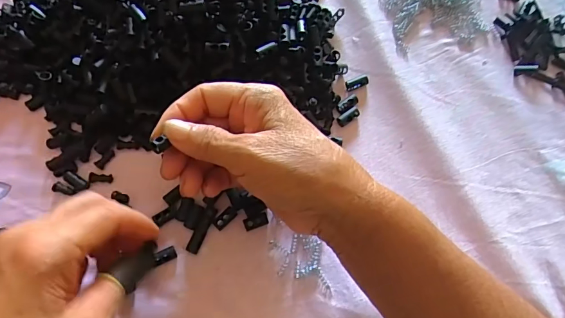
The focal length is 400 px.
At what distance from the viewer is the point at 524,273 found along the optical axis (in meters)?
0.29

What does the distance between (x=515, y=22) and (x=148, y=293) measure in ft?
1.26

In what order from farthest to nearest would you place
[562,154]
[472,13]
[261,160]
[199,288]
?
1. [472,13]
2. [562,154]
3. [199,288]
4. [261,160]

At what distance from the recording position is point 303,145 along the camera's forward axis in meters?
0.23

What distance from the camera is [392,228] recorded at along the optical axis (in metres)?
0.23

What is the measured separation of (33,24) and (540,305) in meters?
0.44

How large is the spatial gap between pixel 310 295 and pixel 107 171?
0.591ft

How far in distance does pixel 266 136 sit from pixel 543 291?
23.4 centimetres

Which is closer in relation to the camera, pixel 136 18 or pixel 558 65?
pixel 136 18

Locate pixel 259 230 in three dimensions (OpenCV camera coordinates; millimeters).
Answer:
(-18, 54, 301)

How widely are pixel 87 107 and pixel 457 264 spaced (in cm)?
28.3

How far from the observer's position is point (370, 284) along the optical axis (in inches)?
9.89

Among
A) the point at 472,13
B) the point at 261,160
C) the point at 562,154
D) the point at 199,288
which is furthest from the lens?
the point at 472,13

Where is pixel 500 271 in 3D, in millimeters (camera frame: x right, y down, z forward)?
(160, 83, 297)

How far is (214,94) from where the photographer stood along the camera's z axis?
10.00 inches

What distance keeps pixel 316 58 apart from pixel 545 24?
0.21m

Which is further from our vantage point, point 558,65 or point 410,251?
point 558,65

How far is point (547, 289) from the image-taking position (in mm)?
291

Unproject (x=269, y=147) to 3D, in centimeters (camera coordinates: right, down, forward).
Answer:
(-0.7, -0.7, 22.4)

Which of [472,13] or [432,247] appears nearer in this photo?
[432,247]

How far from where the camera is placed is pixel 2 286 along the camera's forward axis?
0.19m

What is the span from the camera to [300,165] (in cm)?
22.1

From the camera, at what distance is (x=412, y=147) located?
0.33m
